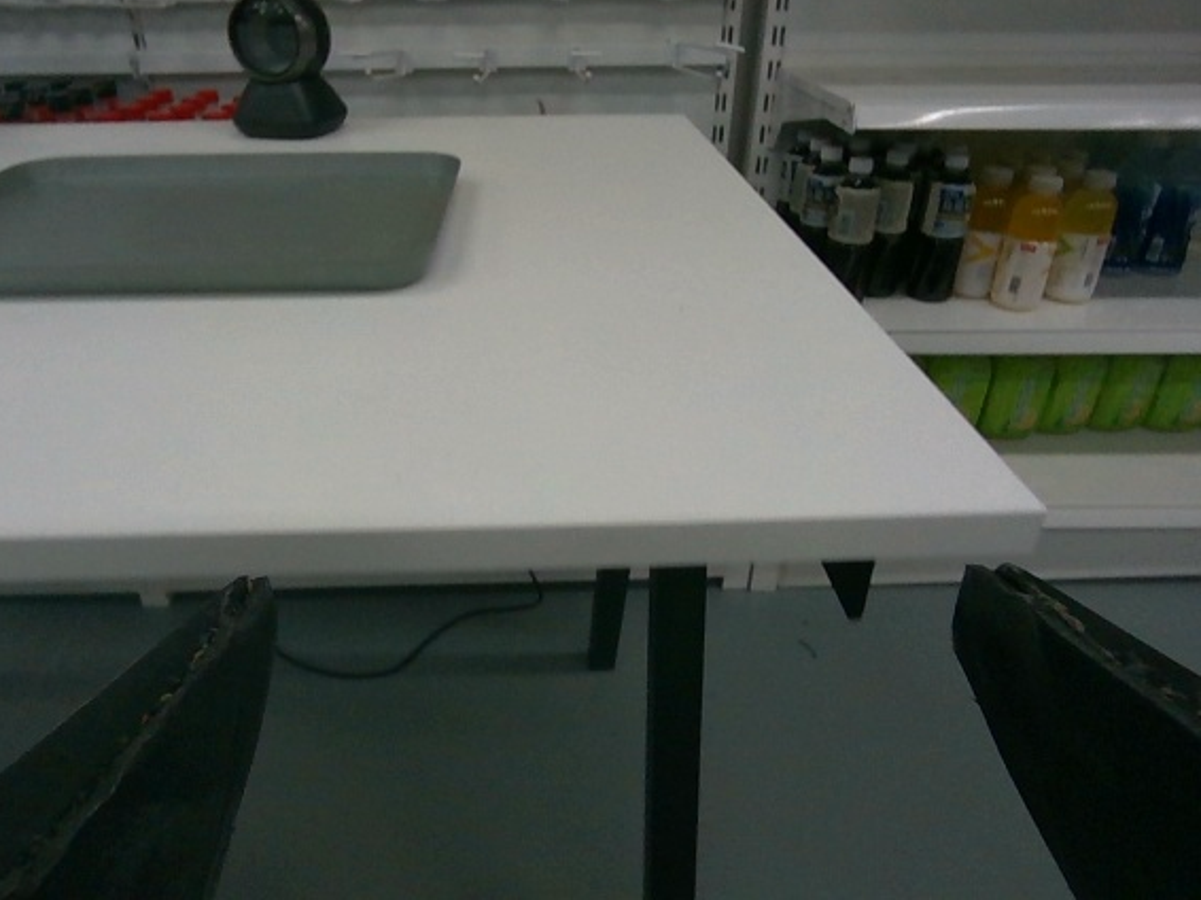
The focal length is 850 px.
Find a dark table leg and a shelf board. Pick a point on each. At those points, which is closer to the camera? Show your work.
Dark table leg: at (671, 697), depth ~ 60.7 cm
Shelf board: at (854, 98), depth ~ 104.2 cm
Depths: 60.7 < 104.2
Closer to the camera: dark table leg
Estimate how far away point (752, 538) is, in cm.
30.6
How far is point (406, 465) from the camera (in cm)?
33.1
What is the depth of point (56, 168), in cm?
68.0
